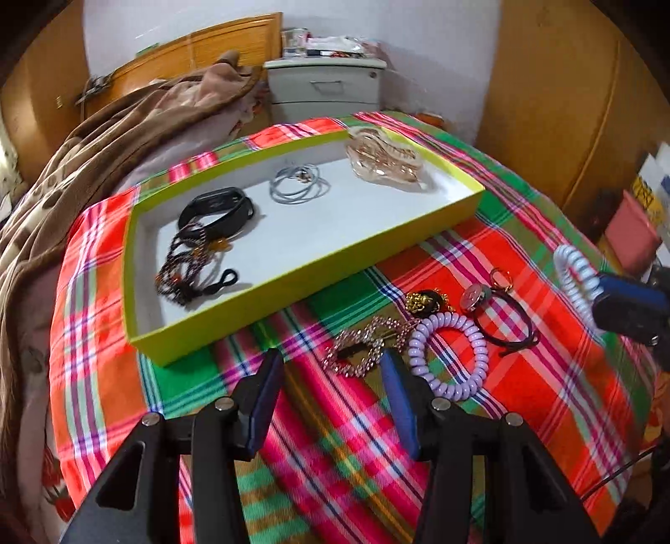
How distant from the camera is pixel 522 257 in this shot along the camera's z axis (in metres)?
0.182

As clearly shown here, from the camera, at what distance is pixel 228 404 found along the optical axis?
75 millimetres

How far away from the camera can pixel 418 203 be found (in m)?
0.213

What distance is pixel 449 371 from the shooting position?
0.424 ft

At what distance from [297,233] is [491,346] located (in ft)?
0.512

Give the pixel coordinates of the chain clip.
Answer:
[360,347]

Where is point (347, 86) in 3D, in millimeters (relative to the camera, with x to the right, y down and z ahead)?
(55, -670, 664)

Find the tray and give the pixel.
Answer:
(293,268)

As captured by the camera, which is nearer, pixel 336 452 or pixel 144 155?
pixel 336 452

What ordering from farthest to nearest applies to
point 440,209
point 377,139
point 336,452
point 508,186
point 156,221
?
point 508,186 > point 377,139 > point 156,221 > point 440,209 > point 336,452

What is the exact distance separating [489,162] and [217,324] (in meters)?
0.384

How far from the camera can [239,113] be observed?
1.931 feet

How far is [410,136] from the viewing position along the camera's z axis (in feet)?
1.015

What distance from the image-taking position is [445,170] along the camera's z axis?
210mm

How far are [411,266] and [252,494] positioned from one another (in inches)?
6.65

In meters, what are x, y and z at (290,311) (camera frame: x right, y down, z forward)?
(-0.024, 0.014, 0.152)

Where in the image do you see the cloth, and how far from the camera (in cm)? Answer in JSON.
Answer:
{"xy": [524, 398], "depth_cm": 11.4}

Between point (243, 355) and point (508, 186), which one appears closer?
point (243, 355)

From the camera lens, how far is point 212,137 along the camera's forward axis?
1.615 ft

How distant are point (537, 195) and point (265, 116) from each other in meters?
0.867
